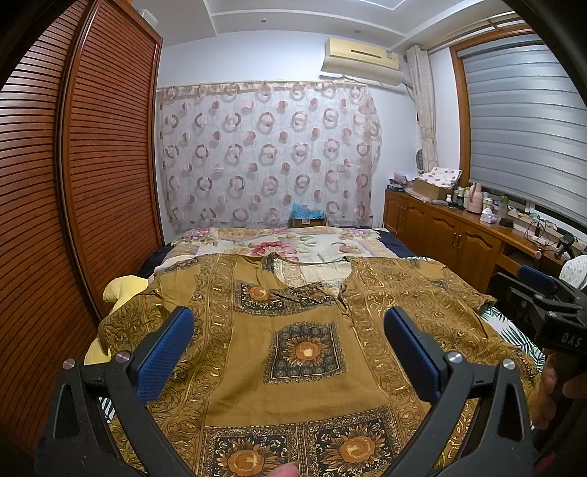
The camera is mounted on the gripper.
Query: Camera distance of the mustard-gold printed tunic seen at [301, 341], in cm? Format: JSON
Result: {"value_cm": 27.3}
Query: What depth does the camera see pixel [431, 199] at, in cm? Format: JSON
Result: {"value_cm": 157.7}
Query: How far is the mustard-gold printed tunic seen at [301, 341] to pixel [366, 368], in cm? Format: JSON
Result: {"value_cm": 9.0}
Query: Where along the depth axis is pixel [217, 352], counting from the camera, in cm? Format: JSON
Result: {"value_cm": 24.4}
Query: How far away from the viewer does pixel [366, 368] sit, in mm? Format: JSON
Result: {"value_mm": 227}
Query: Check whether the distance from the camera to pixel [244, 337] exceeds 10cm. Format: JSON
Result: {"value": true}
